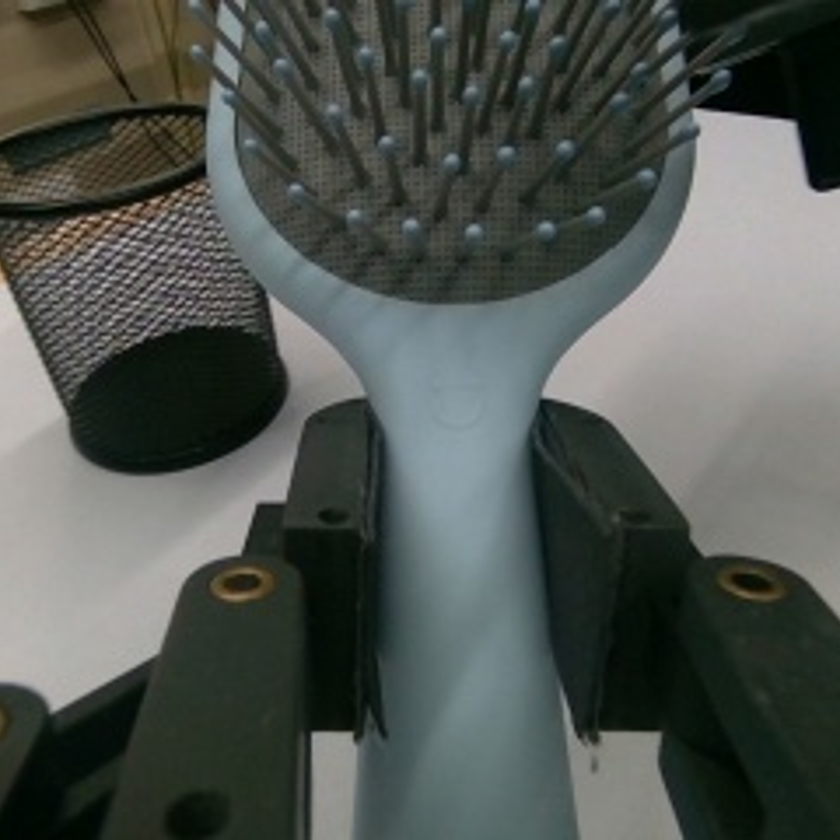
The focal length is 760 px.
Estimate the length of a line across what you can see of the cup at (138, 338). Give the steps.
True size ~ 12.4 cm
Opposite edges: (62, 119), (183, 467)
Size in pixels = sqrt((183 - 62)**2 + (467 - 119)**2) = 368 px
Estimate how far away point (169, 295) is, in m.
0.227
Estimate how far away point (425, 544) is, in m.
0.088
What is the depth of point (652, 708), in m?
0.075
